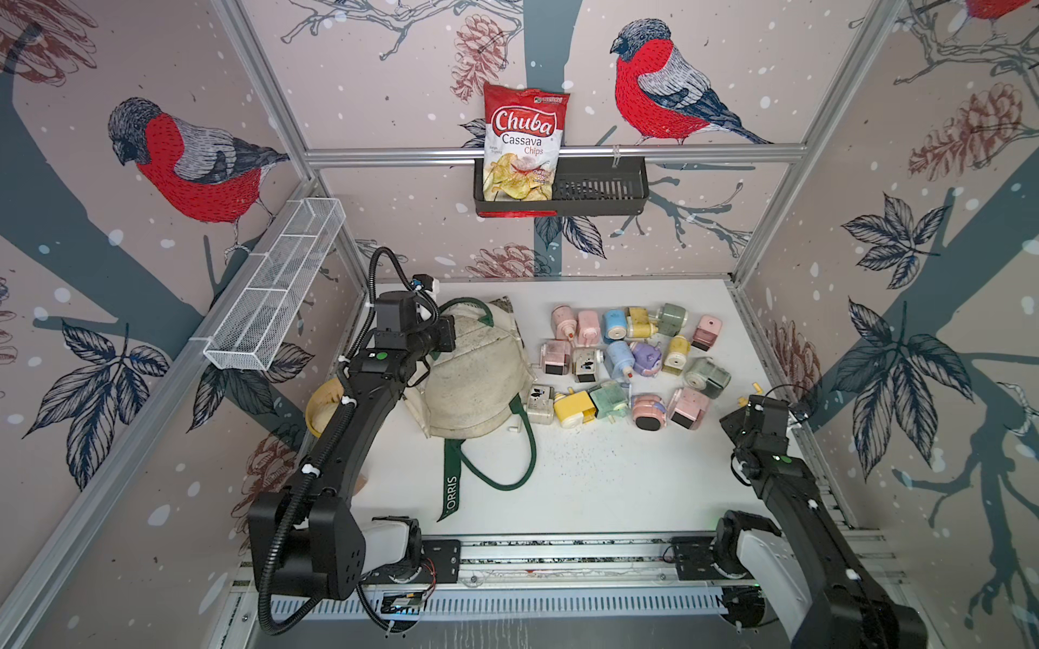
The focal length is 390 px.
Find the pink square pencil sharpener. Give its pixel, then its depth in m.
(706, 331), 1.031 m
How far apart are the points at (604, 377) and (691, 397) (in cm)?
20.8
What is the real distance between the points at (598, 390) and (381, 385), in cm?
53.8
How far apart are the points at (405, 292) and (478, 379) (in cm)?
40.5
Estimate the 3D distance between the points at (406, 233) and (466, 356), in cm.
41.6
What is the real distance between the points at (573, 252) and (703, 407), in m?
0.573
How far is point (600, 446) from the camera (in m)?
0.895
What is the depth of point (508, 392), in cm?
97.2
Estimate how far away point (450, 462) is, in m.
0.866
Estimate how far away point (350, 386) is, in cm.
53.6
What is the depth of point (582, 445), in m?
0.893
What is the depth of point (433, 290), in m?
0.740
